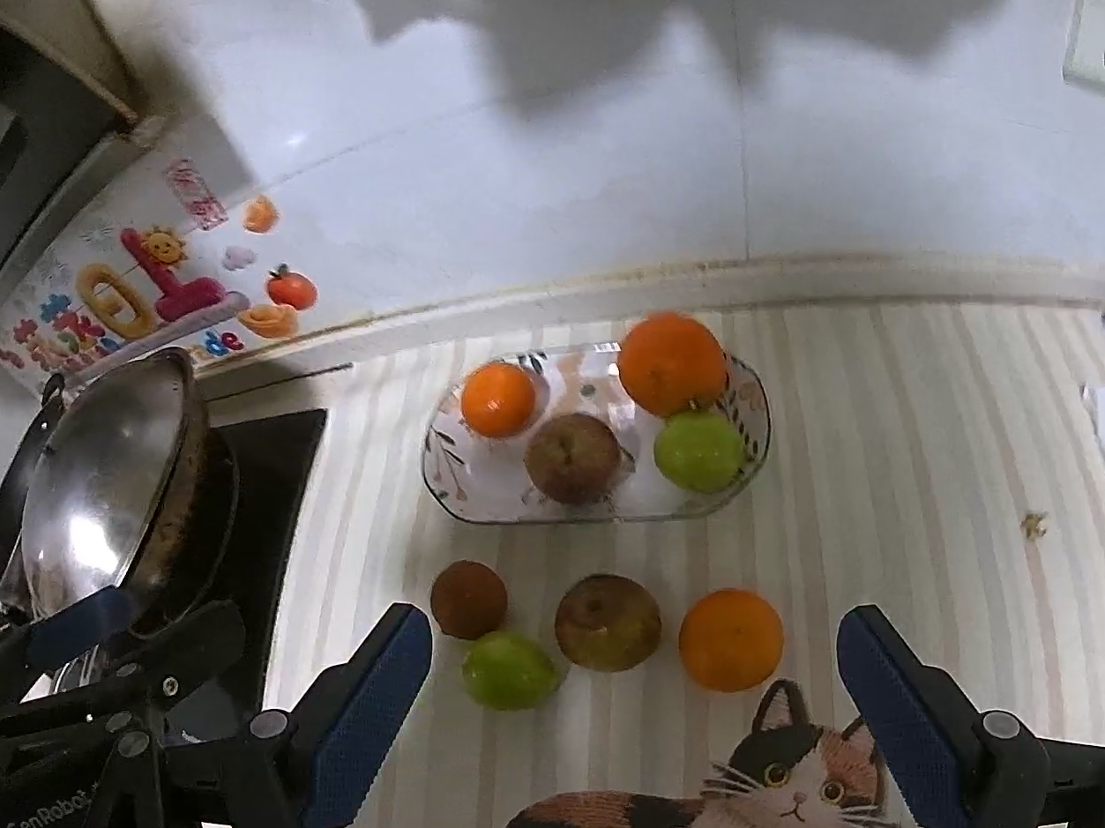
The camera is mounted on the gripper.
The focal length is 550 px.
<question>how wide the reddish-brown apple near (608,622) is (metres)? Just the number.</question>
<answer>0.066</answer>
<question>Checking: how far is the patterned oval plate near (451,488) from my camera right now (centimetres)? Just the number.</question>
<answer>42.2</answer>
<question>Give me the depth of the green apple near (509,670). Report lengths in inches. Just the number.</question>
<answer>12.5</answer>
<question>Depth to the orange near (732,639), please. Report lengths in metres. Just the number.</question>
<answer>0.302</answer>
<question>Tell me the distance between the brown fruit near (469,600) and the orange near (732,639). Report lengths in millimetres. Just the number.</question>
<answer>172</answer>
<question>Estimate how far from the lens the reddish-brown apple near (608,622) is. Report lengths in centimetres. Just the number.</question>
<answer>31.4</answer>
